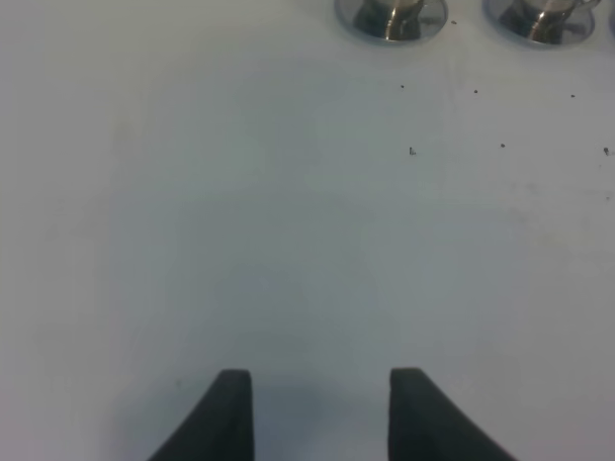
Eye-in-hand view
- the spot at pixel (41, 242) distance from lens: 37.0 cm
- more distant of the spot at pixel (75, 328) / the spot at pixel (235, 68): The spot at pixel (235, 68)
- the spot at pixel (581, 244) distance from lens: 38.5 cm
